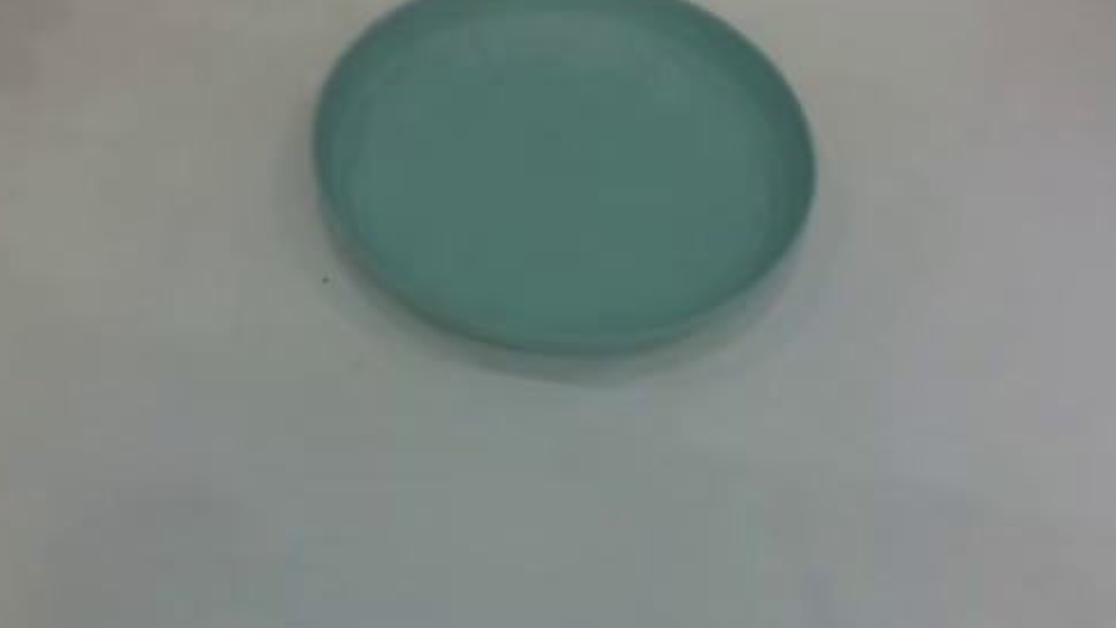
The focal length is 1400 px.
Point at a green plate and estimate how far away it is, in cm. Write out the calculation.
Location: (567, 162)
Opposite edges: (316, 163), (813, 163)
Size in the image = 813 − 316 = 497 px
Actual size ≈ 20.5 cm
Depth = focal length × actual size / size in the image = 1400 × 20.5 / 497 = 57.7 cm
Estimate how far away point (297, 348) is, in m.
0.548
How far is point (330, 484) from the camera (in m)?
0.515
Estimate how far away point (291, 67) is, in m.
0.628
